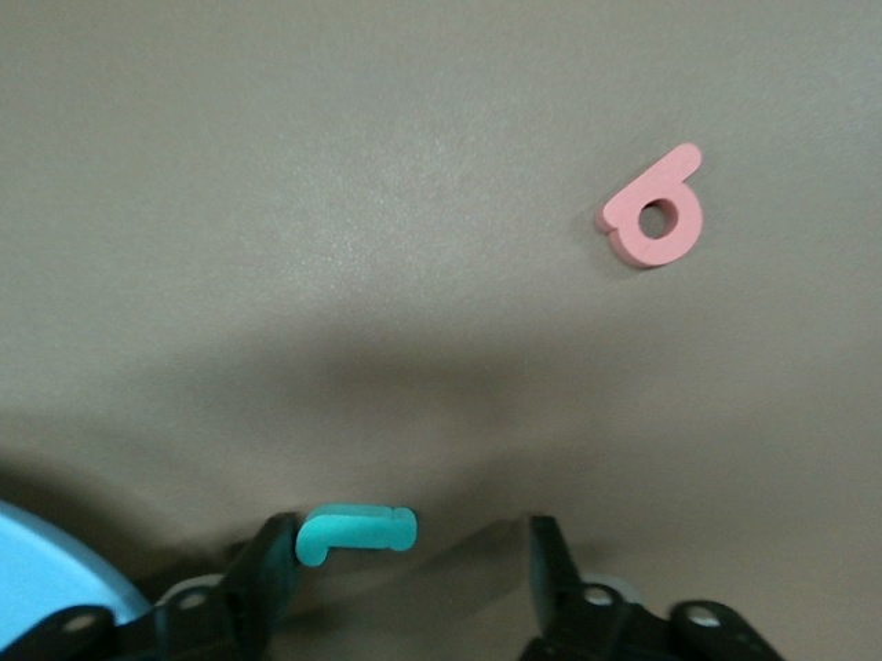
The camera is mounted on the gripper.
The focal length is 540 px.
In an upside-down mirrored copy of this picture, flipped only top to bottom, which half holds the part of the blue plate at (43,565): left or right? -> left
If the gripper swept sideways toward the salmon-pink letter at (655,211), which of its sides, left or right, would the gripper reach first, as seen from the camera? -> left
